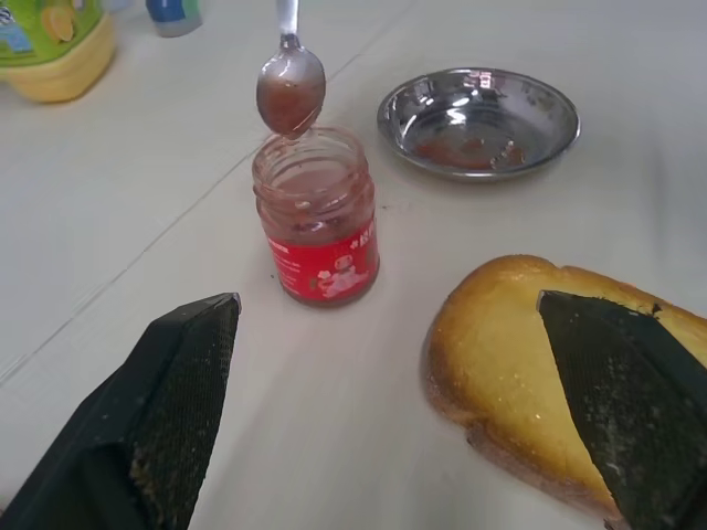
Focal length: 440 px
[INFO] depth reading for the jar near (318, 215): 19 cm
[INFO] distance from camera to the surface at (605, 392): 8 cm
[INFO] the slice near (497, 364) camera range: 19 cm
[INFO] the surface at (152, 299) observed depth: 25 cm
[INFO] distance from the surface at (152, 299) to the surface at (605, 392): 24 cm
